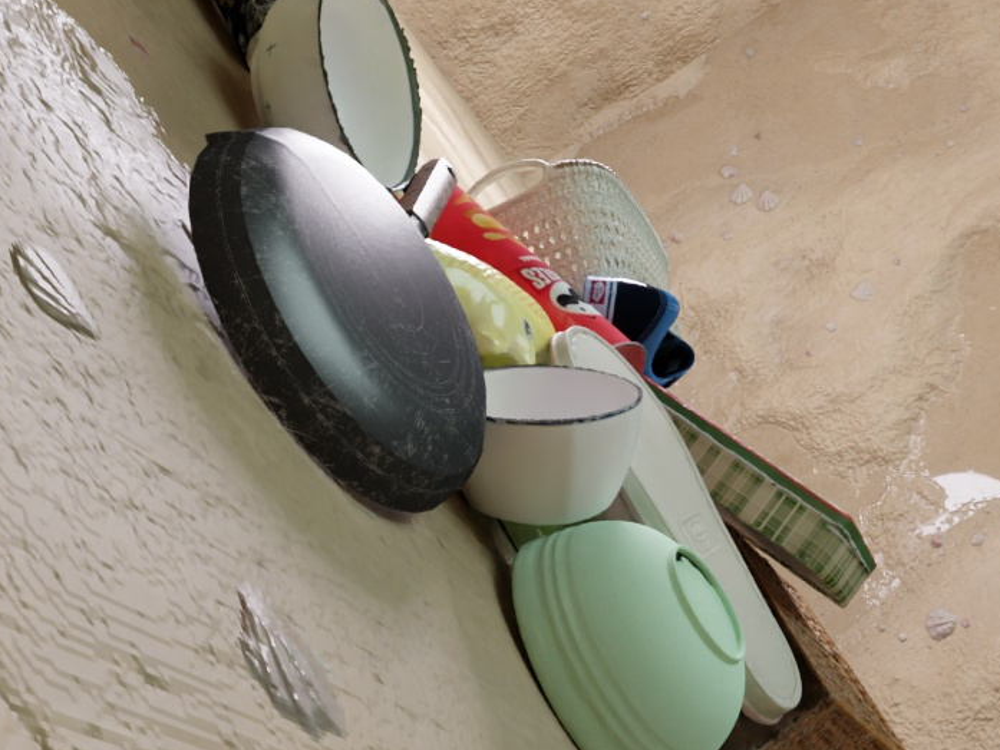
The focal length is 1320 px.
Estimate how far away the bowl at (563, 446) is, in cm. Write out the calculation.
Edge pixels: (483, 446), (636, 446)
Actual size parallel to the image plane ≈ 8.7 cm
Size in pixels = 636 - 483 = 153 px
Distance from the camera = focal length × actual size / size in pixels = 1320 × 8.7 / 153 = 75.1 cm
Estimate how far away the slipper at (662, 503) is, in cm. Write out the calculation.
Edge pixels: (579, 327), (782, 718)
Actual size parallel to the image plane ≈ 27.6 cm
Size in pixels = √((782 - 579)² + (718 - 327)²) = 441 px
Distance from the camera = focal length × actual size / size in pixels = 1320 × 27.6 / 441 = 82.6 cm
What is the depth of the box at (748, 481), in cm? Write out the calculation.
Edge pixels: (654, 396), (873, 555)
Actual size parallel to the image plane ≈ 19.8 cm
Size in pixels = √((873 - 654)² + (555 - 396)²) = 271 px
Distance from the camera = focal length × actual size / size in pixels = 1320 × 19.8 / 271 = 96.4 cm
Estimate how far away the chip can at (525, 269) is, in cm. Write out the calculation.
Edge pixels: (445, 203), (643, 373)
Actual size parallel to the image plane ≈ 19.8 cm
Size in pixels = √((643 - 445)² + (373 - 203)²) = 261 px
Distance from the camera = focal length × actual size / size in pixels = 1320 × 19.8 / 261 = 100.1 cm
